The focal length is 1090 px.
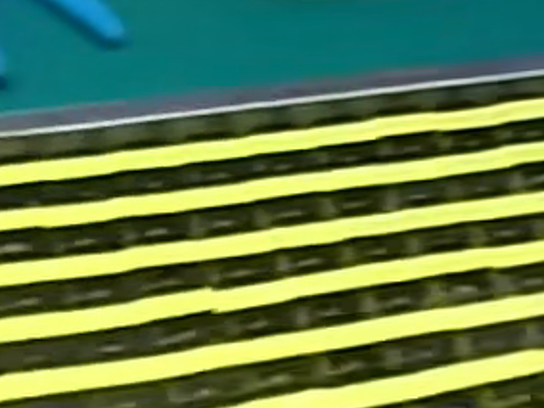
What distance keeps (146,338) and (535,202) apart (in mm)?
155

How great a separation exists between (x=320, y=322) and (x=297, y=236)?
0.033 metres

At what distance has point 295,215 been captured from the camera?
1.273 feet

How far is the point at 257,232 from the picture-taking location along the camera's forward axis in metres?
0.380

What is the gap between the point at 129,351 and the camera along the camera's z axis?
34.3cm

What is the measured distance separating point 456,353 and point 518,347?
0.068 feet

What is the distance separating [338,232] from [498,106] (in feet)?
0.310

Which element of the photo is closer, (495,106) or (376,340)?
(376,340)

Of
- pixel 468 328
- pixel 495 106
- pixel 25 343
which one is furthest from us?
pixel 495 106

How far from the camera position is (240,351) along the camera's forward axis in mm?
351

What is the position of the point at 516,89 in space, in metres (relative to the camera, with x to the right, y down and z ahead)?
(0.096, -0.046, 0.449)

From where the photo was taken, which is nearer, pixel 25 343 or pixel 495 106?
pixel 25 343

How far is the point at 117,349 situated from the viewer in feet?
1.123

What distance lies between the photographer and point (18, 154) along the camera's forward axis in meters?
0.384

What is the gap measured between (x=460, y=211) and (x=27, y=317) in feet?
0.529

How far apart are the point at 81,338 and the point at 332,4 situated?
0.313 metres

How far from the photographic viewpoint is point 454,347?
367mm

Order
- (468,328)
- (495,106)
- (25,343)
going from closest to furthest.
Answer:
(25,343) < (468,328) < (495,106)

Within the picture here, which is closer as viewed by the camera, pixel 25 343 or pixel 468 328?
pixel 25 343

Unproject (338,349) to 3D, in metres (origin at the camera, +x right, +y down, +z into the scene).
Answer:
(0.021, 0.047, 0.360)

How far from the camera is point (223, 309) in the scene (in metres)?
0.357

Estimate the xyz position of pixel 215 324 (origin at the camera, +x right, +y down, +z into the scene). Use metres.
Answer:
(-0.019, 0.039, 0.355)

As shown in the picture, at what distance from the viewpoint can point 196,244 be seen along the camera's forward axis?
14.48 inches
